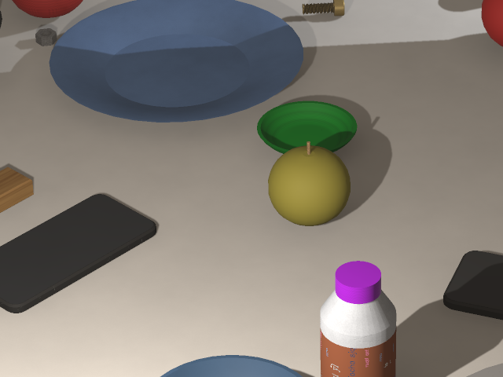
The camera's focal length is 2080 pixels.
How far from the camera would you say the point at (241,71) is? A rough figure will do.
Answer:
Roughly 1.8 m from the viewpoint.
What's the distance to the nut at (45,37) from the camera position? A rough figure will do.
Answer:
That's 1.8 m.
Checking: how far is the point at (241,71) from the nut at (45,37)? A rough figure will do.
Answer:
0.2 m
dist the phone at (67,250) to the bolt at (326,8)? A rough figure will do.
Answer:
I get 0.4 m.
